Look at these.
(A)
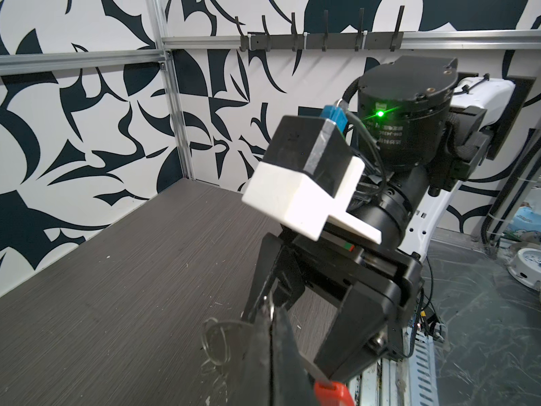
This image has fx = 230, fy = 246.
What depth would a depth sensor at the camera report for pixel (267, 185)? 109 millimeters
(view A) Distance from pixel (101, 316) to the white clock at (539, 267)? 930 millimeters
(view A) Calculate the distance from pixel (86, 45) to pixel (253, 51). 427 millimeters
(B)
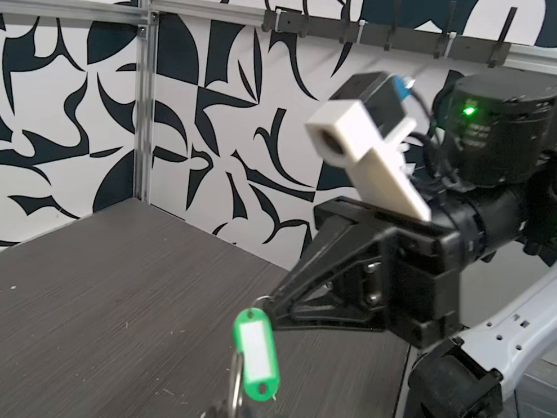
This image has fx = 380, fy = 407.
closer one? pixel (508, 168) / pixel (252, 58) Pixel (508, 168)
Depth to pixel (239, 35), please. 791 millimeters
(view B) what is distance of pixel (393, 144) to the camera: 228 millimeters
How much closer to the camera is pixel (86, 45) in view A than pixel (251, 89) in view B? 254 millimeters
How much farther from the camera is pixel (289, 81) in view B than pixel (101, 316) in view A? 313 millimeters
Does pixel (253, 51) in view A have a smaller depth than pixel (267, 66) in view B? Yes
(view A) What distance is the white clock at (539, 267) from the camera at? 500 millimeters
